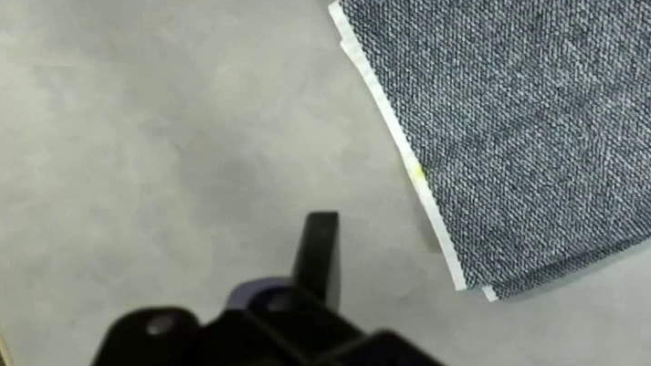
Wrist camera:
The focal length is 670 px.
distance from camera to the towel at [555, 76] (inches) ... 16.5
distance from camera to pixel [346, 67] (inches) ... 18.9
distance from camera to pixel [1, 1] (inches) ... 19.9
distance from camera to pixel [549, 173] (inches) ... 17.4
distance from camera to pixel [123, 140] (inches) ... 20.9
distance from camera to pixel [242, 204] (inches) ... 21.2
